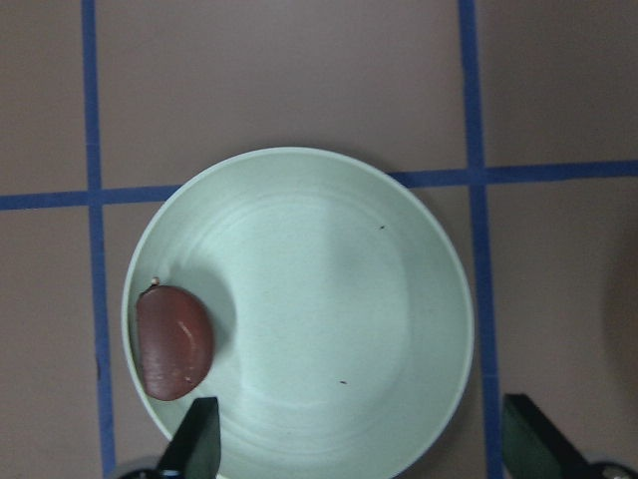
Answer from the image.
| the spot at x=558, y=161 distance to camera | 27 cm |
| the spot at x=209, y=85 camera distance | 29 cm |
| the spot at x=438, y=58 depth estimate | 28 cm |
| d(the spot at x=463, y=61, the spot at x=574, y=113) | 7 cm |
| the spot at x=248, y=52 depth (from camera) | 29 cm |
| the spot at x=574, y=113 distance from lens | 27 cm |
